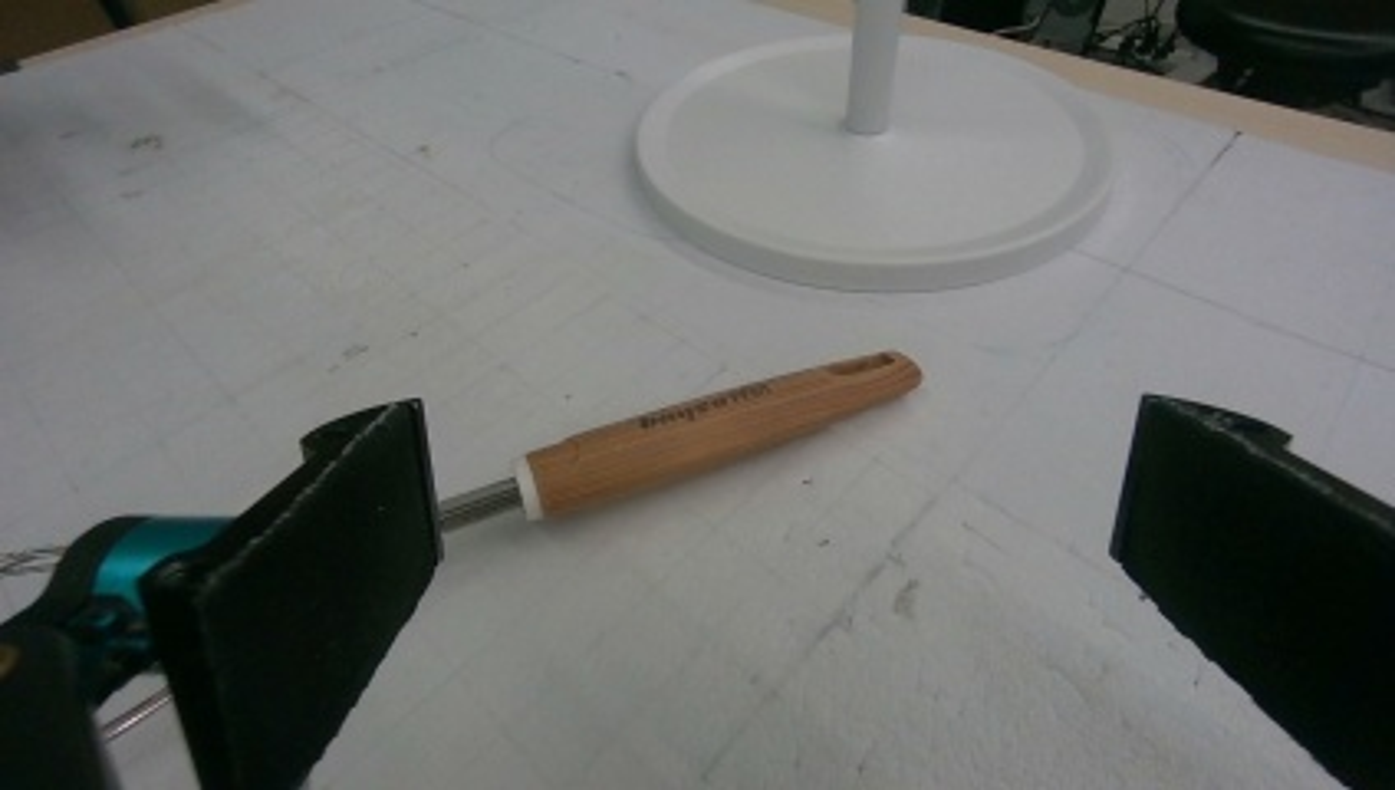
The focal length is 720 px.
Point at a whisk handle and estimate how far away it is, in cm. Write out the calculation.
Pixel: (715, 432)
Opposite edges: (709, 397), (728, 459)
Size in pixels = √((728 − 709)² + (459 − 397)²) = 65 px
Physical size ≈ 1.8 cm
Distance from the camera = focal length × physical size / size in pixels = 720 × 1.8 / 65 = 19.9 cm
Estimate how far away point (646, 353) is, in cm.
23.7
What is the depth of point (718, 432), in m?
0.192
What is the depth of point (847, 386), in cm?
20.7
